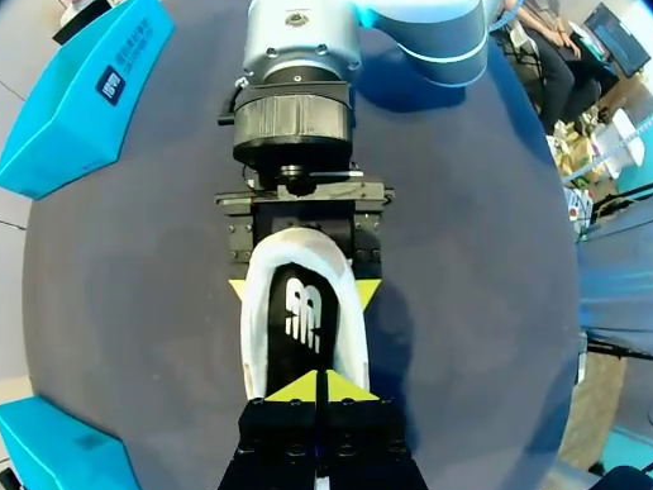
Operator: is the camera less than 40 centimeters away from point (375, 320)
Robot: yes
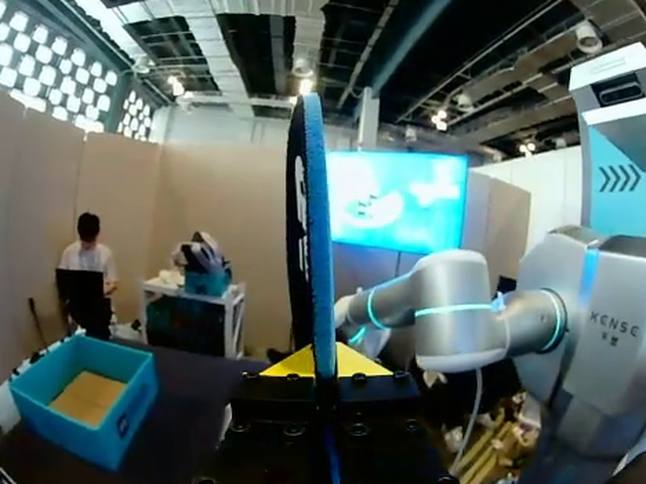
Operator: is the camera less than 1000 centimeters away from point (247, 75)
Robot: yes
